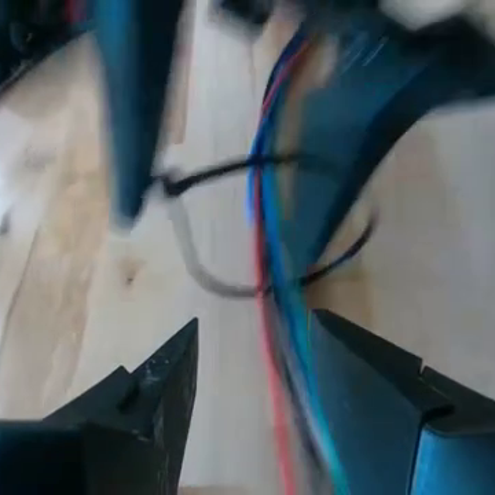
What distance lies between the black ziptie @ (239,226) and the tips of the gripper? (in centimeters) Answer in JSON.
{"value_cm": 11.3}
